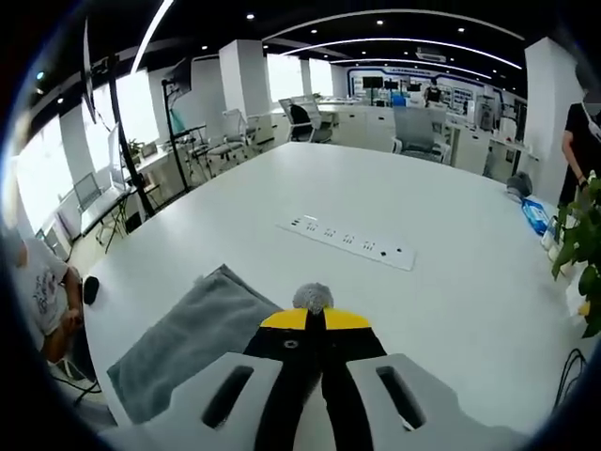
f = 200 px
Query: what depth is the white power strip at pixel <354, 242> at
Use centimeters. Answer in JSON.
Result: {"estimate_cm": 37.2}
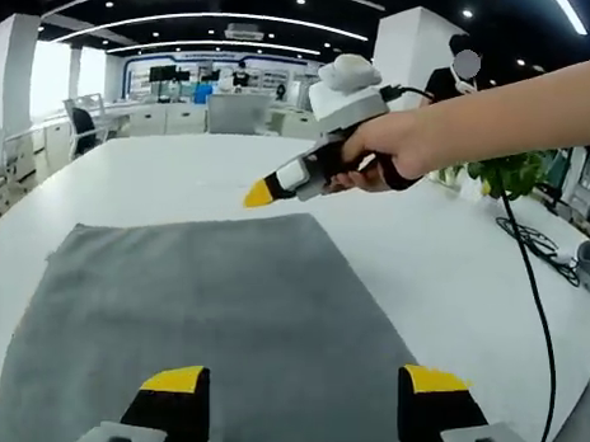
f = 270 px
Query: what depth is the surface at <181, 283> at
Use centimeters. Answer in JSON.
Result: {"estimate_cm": 24.7}
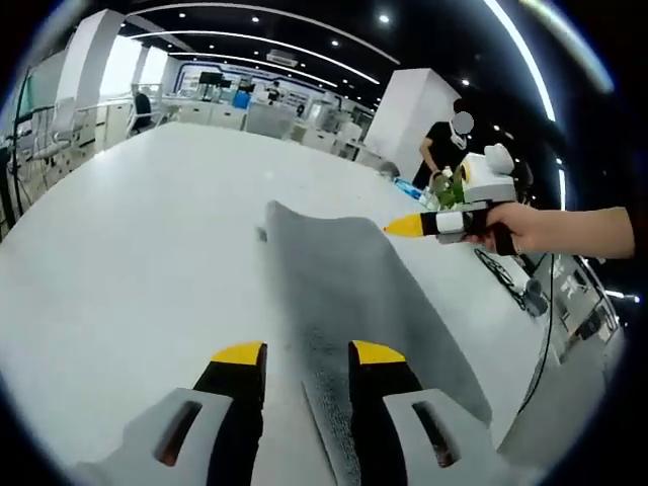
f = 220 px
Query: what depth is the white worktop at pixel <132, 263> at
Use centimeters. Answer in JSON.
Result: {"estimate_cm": 14.9}
